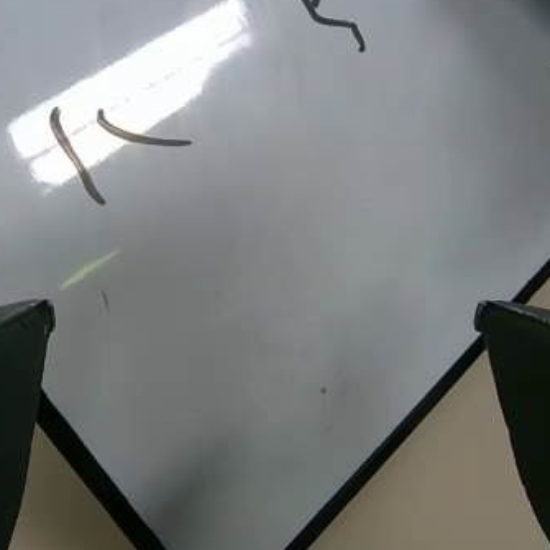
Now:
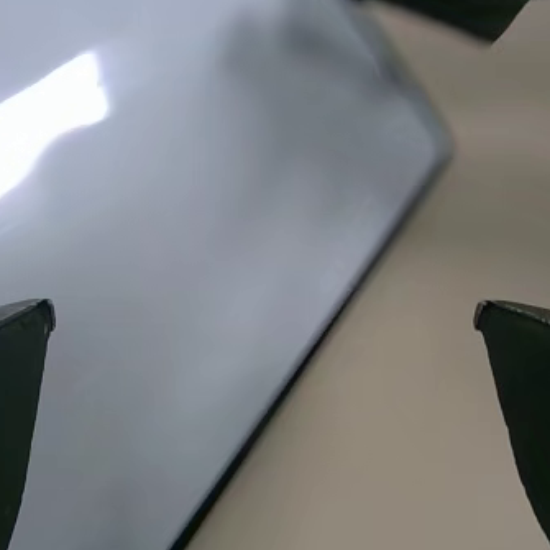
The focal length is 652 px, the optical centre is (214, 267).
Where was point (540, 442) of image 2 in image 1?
on the gripper
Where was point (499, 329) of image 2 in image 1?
on the gripper
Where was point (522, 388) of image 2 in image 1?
on the gripper
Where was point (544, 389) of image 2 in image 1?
on the gripper
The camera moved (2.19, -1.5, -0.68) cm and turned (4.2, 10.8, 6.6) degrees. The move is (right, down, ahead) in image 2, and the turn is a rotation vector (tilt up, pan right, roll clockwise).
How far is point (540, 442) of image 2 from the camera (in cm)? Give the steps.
In image 1: it moves with the camera, so can't triangulate
Estimated depth ~ 8.6 cm
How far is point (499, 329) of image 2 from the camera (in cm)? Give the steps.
In image 1: it moves with the camera, so can't triangulate
Estimated depth ~ 10.0 cm
